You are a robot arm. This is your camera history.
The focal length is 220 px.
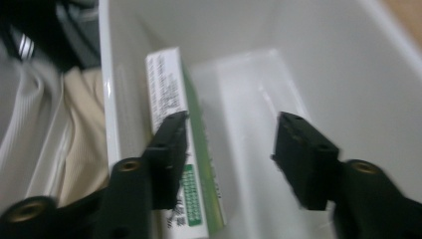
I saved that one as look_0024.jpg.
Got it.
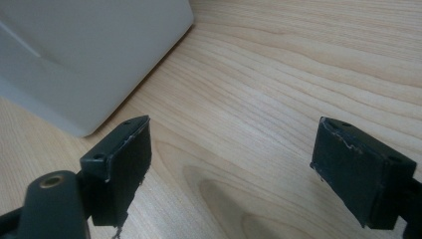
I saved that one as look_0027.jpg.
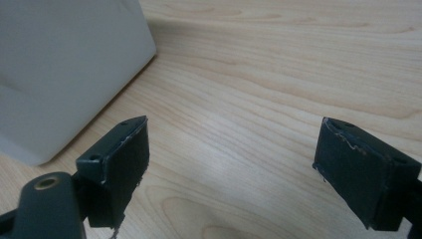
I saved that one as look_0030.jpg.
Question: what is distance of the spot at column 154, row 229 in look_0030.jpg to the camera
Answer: 4.7 in

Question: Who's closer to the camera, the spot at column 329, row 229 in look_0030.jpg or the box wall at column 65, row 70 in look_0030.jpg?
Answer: The spot at column 329, row 229 in look_0030.jpg

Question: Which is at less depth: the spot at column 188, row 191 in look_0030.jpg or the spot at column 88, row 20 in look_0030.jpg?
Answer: The spot at column 188, row 191 in look_0030.jpg

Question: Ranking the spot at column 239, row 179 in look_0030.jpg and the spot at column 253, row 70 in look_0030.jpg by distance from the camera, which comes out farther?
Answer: The spot at column 253, row 70 in look_0030.jpg

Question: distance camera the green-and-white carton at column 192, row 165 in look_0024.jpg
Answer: 5.4 in

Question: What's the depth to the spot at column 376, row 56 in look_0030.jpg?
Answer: 6.7 in

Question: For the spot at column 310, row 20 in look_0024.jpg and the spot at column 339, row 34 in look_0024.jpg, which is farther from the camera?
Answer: The spot at column 310, row 20 in look_0024.jpg

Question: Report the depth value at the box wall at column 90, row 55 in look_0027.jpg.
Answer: 5.7 in

